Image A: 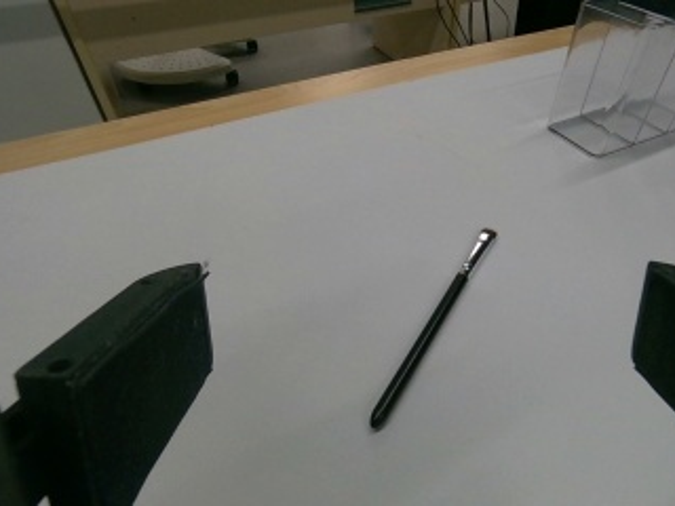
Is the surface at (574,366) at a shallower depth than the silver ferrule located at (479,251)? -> yes
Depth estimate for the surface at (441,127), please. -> approximately 390 millimetres
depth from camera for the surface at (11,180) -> approximately 358 millimetres
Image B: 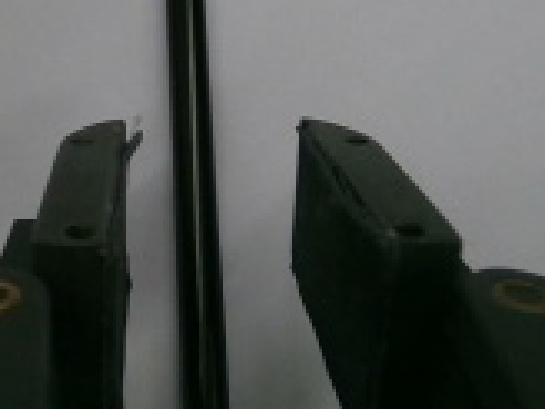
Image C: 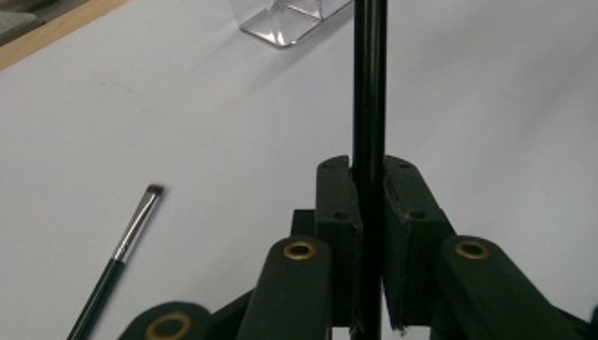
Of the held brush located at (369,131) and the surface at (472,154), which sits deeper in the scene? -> the surface at (472,154)
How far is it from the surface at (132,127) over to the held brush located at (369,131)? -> approximately 230 millimetres
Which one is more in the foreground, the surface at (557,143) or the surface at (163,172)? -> the surface at (557,143)
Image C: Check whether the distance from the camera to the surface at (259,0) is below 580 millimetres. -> yes
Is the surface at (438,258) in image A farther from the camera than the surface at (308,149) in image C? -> yes
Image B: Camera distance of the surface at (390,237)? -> approximately 75 millimetres
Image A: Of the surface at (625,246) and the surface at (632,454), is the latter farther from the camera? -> no
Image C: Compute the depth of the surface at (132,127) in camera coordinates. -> approximately 271 millimetres
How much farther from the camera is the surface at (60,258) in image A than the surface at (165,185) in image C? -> 59 millimetres
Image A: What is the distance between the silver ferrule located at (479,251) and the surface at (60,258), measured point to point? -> approximately 257 millimetres
